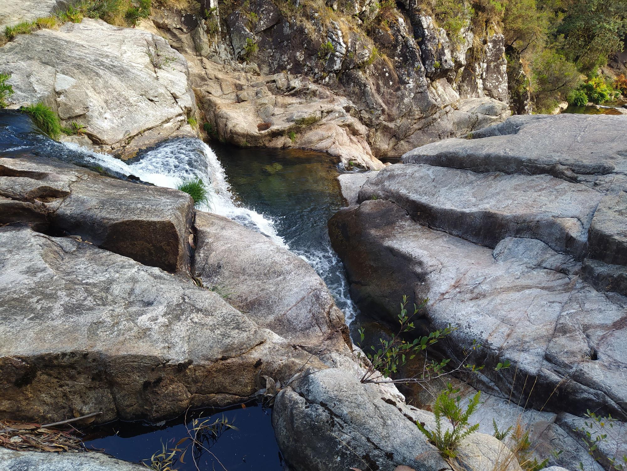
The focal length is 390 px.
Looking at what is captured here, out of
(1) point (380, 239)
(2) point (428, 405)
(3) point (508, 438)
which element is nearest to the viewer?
(3) point (508, 438)

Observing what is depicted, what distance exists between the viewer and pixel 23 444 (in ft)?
8.92

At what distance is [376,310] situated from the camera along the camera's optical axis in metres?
6.34

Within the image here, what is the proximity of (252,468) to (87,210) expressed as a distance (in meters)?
3.77

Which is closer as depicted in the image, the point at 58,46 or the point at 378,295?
the point at 378,295

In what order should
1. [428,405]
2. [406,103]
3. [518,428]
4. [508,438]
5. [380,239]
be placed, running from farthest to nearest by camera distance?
[406,103], [380,239], [428,405], [508,438], [518,428]

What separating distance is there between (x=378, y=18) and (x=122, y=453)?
19251 millimetres

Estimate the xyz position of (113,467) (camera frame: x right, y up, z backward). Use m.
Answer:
(-1.34, -1.56, -2.62)

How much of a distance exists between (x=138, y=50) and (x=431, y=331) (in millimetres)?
11931

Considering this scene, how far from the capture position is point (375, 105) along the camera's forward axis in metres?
17.3

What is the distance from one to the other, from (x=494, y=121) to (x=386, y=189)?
1122 cm

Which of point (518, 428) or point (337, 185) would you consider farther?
point (337, 185)

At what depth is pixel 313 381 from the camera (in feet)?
11.1

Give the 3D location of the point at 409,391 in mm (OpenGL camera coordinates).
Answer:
(1254, -2031, -5070)

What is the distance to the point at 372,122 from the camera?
1745cm

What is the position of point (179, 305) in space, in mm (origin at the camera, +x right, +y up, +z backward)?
(-1386, -726, -4008)

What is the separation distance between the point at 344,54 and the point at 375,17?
2.64 m

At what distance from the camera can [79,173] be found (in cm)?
607

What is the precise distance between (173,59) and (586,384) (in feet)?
45.1

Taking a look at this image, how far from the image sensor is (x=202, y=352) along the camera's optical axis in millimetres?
3617

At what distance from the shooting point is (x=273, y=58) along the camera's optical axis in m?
17.0

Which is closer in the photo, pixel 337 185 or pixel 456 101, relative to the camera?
pixel 337 185

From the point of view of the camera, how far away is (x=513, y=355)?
176 inches
